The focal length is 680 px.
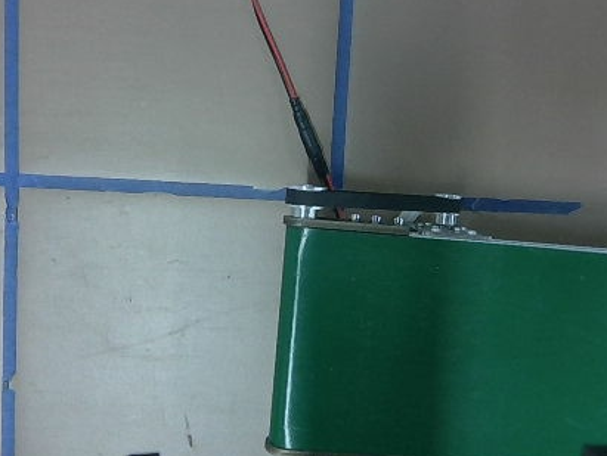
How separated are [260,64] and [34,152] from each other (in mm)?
178

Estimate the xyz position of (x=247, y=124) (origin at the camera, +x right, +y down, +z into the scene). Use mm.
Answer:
(-41, -76, 505)

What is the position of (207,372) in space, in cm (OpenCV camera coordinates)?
(-7.3, 11.1, 52.6)

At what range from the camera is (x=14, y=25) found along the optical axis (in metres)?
0.493

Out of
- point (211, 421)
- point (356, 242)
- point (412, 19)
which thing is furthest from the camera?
point (211, 421)

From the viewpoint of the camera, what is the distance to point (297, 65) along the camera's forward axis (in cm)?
50.1

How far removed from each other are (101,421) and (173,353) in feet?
0.253

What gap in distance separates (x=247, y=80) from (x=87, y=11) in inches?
4.88

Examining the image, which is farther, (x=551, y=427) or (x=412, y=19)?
(x=412, y=19)

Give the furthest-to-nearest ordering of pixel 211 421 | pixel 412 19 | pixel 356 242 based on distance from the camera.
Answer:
1. pixel 211 421
2. pixel 412 19
3. pixel 356 242

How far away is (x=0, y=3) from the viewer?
19.34 inches

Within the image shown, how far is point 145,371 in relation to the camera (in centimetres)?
52.5

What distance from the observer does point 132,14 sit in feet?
1.621

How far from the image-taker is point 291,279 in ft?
1.464

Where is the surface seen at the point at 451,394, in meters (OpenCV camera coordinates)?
(0.098, 0.111, 0.454)

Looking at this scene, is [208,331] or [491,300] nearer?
[491,300]

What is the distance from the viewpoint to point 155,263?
51.6cm

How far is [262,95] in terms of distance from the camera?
0.503 meters

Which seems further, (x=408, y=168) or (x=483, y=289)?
(x=408, y=168)

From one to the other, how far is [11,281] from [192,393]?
0.160 m

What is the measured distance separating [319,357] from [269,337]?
84mm

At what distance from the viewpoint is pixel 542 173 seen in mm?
514

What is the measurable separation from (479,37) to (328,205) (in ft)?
0.589
